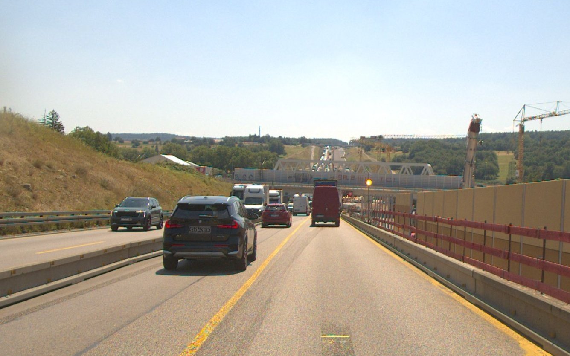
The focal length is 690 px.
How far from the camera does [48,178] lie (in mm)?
52019

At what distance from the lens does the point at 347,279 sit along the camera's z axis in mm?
13915

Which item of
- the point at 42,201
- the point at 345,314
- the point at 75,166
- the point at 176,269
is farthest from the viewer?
the point at 75,166

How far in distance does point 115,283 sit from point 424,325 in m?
6.63

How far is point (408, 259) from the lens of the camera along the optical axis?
62.8ft

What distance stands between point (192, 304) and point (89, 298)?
1.88 metres

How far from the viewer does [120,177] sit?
245ft

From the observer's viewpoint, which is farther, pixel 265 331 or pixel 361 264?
pixel 361 264

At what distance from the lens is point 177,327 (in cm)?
857

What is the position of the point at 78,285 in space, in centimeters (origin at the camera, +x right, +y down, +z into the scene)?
(-371, 185, 1275)

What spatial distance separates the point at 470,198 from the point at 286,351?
34594 millimetres

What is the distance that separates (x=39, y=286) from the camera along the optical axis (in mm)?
11337

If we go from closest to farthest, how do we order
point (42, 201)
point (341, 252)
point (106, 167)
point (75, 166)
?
point (341, 252) → point (42, 201) → point (75, 166) → point (106, 167)

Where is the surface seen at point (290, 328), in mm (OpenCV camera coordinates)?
(65, 1751, 8352)

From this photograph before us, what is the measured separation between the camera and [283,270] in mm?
15698

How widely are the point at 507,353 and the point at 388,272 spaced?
28.0 feet

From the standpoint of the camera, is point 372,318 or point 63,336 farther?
point 372,318

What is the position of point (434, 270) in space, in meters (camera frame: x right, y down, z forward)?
(3.25, 1.91, 14.71)

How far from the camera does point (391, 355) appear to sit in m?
6.88

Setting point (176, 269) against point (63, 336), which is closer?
point (63, 336)

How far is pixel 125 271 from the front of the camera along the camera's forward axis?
15334 millimetres

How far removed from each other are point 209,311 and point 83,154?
65.6 metres

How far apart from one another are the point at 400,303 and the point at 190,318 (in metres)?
3.28
